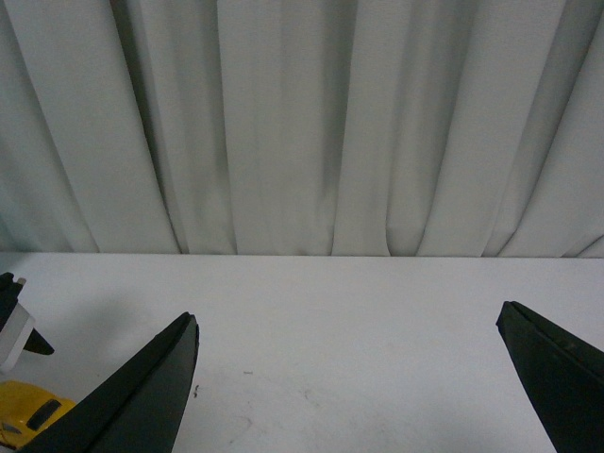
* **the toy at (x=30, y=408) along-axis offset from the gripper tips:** 11.8 cm
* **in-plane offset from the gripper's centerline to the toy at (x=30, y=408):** Left 23.5 cm, down 21.3 cm
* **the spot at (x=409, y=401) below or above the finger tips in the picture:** Below
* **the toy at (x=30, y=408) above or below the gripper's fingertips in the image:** Below
